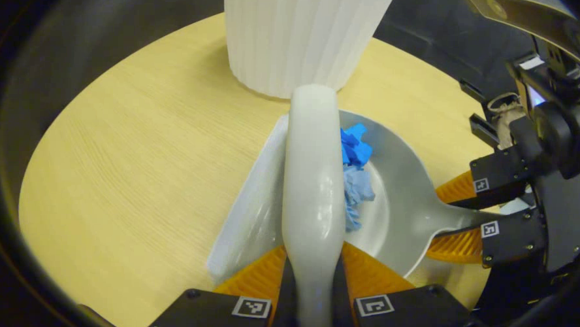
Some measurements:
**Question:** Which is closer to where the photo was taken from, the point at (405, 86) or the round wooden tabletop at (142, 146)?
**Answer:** The round wooden tabletop at (142, 146).

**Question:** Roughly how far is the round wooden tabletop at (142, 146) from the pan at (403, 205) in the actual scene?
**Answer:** 36.2 centimeters.

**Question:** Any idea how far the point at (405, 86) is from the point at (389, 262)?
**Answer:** 42.5 centimeters.

